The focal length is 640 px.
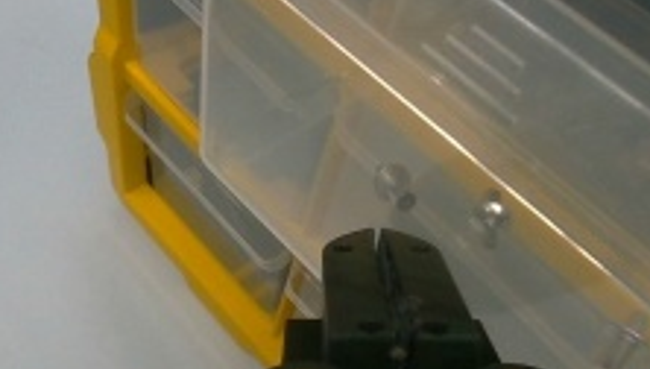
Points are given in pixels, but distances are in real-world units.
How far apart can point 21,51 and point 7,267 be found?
17.5 cm

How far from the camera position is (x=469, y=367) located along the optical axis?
7.9 centimetres

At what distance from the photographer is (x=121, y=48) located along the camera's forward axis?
11.29 inches

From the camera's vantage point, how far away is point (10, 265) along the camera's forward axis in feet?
1.153

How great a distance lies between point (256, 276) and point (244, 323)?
32 millimetres

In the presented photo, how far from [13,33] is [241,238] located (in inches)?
11.46

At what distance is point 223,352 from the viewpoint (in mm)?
343

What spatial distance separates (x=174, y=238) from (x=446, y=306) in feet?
0.937

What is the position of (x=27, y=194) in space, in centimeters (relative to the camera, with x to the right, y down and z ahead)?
(-18.0, 0.7, 38.2)

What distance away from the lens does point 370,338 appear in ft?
0.265

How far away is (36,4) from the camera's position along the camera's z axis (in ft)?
1.579

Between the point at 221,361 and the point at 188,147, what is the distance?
0.126 m

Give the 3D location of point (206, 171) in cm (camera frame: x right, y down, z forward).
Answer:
(-5.2, -0.5, 28.1)

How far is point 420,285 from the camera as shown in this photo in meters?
0.092

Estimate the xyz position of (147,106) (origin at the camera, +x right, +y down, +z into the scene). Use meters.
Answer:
(-0.082, -0.035, 0.299)

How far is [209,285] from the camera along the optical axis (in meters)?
0.340

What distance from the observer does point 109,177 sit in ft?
1.310
